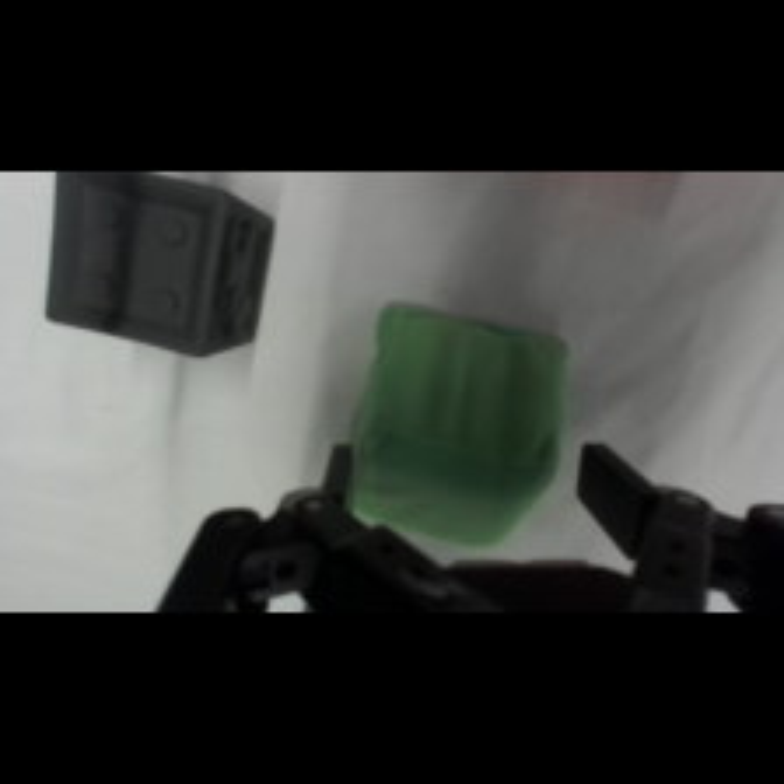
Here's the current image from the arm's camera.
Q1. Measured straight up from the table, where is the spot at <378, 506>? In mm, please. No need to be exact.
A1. 37 mm.

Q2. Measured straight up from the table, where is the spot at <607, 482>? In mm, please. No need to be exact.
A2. 67 mm.

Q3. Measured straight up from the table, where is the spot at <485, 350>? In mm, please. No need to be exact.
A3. 26 mm.

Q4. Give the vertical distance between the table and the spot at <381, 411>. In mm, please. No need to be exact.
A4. 37 mm.

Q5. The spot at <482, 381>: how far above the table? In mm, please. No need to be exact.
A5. 33 mm.

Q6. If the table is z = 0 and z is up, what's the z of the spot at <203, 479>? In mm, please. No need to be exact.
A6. 0 mm.

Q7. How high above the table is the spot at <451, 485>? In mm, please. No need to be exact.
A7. 45 mm.

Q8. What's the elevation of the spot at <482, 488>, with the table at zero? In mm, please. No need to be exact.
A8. 45 mm.

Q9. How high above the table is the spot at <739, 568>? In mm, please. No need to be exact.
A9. 95 mm.

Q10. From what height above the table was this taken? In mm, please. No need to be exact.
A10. 193 mm.

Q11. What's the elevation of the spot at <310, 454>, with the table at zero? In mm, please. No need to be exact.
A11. 0 mm.

